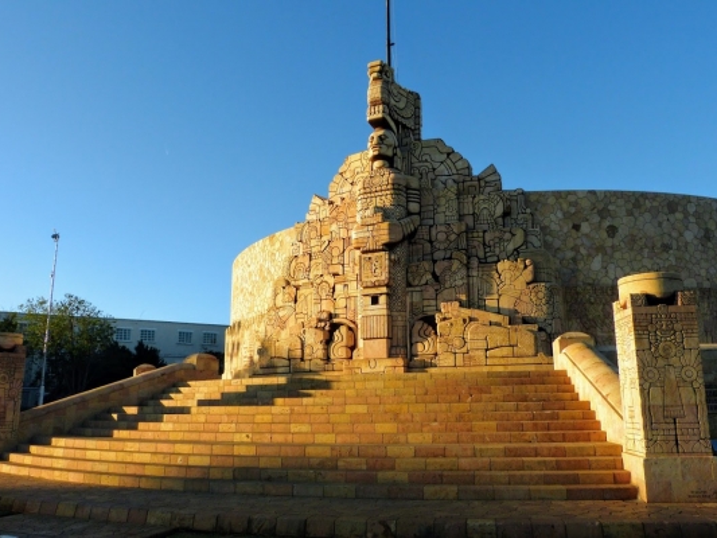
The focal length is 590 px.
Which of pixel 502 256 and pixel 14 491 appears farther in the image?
pixel 502 256

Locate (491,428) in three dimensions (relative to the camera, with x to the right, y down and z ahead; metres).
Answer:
(1.99, 2.38, 8.82)

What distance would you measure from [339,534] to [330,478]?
6.34 feet

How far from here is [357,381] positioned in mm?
11731

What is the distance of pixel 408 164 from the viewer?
52.1 ft

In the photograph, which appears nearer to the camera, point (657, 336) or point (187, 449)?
point (657, 336)

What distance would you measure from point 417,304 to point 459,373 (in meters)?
2.92

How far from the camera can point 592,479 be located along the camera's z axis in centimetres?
694

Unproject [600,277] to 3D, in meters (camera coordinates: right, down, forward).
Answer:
(6.54, 0.23, 15.91)

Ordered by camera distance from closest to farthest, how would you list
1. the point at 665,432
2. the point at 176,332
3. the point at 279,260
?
the point at 665,432
the point at 279,260
the point at 176,332

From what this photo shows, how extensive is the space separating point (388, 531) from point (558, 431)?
3902 millimetres

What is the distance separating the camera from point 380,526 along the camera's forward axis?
5587 mm

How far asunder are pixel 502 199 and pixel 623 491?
931 cm

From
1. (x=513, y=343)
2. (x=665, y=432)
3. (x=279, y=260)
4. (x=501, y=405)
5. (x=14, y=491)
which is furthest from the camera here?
(x=279, y=260)

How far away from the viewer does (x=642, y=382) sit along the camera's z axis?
21.7 ft

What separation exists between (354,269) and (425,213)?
233 centimetres

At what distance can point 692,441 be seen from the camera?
642 centimetres

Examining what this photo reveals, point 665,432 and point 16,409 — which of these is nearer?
point 665,432

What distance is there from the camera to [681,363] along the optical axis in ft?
21.8

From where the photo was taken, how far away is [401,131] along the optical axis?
1618cm

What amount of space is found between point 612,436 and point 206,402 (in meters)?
7.39

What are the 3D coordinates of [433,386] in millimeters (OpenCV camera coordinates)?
(1384, 2156, 10869)

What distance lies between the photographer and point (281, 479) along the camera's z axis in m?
7.76
